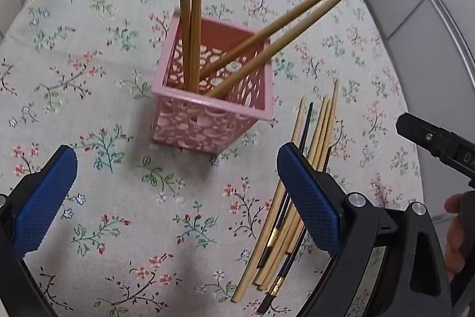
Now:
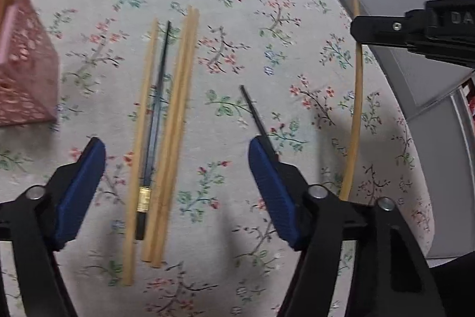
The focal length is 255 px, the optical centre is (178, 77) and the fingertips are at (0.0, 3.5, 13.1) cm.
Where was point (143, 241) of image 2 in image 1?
[261, 269]
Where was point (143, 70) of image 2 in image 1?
[290, 137]
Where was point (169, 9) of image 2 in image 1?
[311, 91]
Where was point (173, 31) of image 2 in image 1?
[313, 112]
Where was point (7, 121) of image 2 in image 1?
[170, 141]
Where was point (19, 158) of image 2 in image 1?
[171, 178]
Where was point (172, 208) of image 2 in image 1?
[290, 248]
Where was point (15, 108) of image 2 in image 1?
[201, 139]
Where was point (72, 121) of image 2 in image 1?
[231, 161]
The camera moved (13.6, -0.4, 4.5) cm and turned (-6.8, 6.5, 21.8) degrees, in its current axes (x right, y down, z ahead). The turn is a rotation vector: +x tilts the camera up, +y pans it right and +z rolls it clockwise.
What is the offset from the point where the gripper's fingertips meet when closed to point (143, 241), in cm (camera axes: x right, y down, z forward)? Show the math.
In image 1: (261, 269)
Lens distortion: too large to triangulate
Estimated depth ~ 16.0 cm
Right of the camera ~ -2.6 cm
Down from the camera ~ 12.1 cm
Offset = (right, down, depth) - fingertips = (-2.6, 12.1, 16.0) - (0.0, 3.5, 13.1) = (-2.6, 8.6, 2.9) cm
Is that point where the fingertips would close? no
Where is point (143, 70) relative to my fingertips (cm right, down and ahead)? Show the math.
In image 1: (290, 137)
Lens distortion: too large to triangulate
Estimated depth ~ 22.8 cm
Right of the camera = (x - centre x) * depth / focal length = (143 - 178) * 22.8 / 255 = -3.1 cm
Down from the camera = (y - centre y) * depth / focal length = (70 - 77) * 22.8 / 255 = -0.6 cm
Offset = (right, down, depth) - fingertips = (-3.1, -0.6, 22.8) - (0.0, 3.5, 13.1) = (-3.1, -4.1, 9.7) cm
Is that point where the fingertips would close? no
